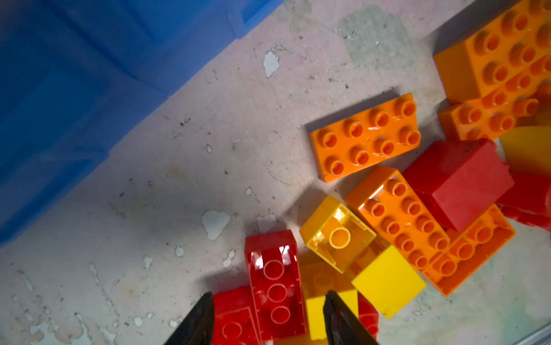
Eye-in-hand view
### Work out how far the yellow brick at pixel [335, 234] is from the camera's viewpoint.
120 millimetres

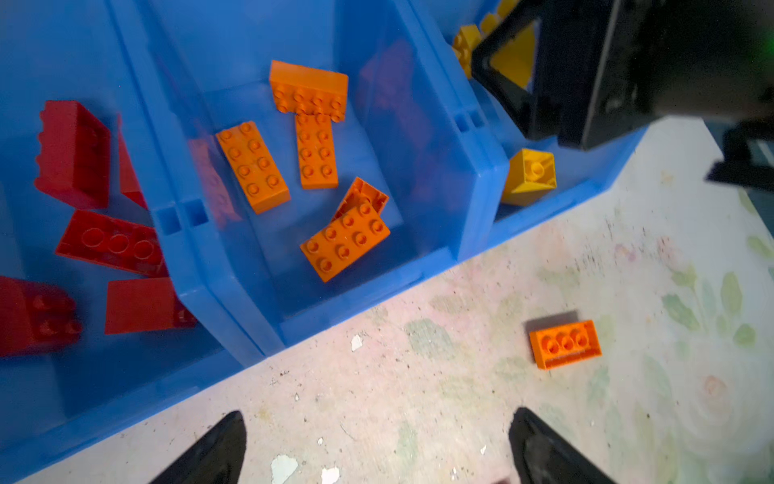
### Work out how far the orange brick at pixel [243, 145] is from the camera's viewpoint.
221 millimetres

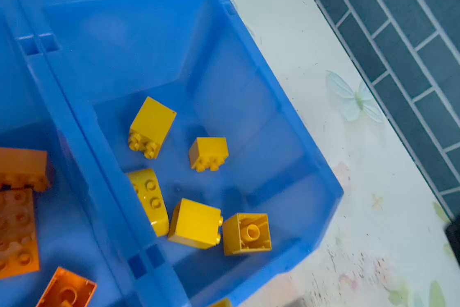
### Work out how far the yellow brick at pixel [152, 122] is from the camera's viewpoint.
258 millimetres

